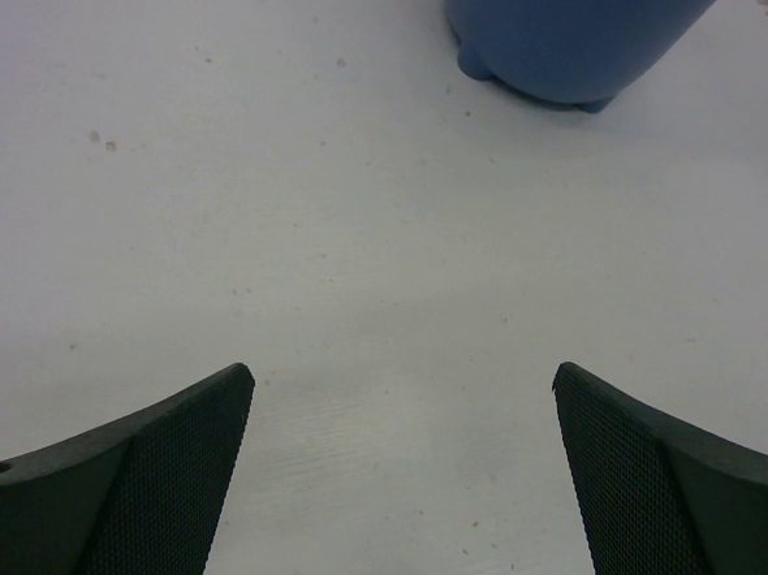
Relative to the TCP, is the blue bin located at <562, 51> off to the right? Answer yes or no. Yes
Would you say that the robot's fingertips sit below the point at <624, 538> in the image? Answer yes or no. No
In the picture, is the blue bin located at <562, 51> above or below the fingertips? Above
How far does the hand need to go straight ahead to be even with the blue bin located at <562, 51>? 31.5 cm
